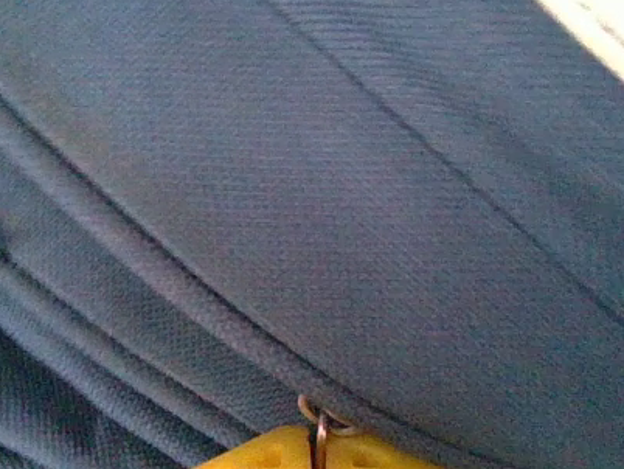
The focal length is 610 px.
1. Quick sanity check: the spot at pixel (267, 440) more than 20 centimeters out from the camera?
No.
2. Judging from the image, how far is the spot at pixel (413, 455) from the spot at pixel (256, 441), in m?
0.022 meters.
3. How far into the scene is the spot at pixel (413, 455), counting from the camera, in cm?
8.4 centimeters.
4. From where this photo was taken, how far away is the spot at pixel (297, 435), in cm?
8.7 centimeters.
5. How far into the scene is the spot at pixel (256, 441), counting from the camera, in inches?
3.3 inches.
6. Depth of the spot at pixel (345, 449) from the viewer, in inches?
3.2 inches.
